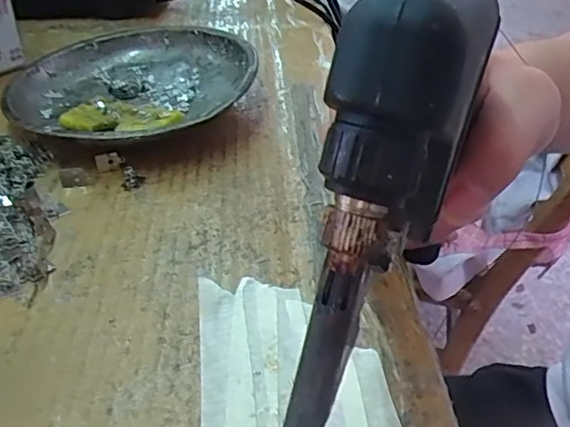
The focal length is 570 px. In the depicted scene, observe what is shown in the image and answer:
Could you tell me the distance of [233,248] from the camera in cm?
24.8

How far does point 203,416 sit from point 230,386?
14 mm

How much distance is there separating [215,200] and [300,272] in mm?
63

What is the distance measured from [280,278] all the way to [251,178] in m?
0.073

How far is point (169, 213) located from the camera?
0.266 m

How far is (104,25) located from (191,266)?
0.288 meters

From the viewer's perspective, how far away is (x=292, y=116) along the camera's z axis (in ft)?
1.124

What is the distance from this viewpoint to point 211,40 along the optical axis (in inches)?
14.72

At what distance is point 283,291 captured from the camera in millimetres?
228

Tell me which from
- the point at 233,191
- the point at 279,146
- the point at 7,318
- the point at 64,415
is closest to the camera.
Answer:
the point at 64,415

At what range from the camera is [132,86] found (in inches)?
14.23

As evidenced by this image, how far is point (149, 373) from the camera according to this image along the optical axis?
0.196 metres

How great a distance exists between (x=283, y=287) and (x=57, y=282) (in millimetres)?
92

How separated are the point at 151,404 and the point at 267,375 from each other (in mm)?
40

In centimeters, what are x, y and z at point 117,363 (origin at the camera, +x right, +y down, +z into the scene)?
(-5.9, 5.3, 20.0)

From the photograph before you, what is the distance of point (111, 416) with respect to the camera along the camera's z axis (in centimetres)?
18.3

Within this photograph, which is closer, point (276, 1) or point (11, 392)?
point (11, 392)

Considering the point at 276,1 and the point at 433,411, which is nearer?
the point at 433,411

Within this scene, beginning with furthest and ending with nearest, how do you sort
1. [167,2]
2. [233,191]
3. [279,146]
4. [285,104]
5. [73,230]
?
[167,2]
[285,104]
[279,146]
[233,191]
[73,230]

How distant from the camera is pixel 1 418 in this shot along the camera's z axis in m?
0.182

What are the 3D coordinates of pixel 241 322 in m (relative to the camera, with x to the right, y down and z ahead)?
(-0.016, 0.041, 0.215)

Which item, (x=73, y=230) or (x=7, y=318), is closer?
(x=7, y=318)

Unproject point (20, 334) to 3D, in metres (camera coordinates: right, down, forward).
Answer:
(-0.097, 0.045, 0.209)
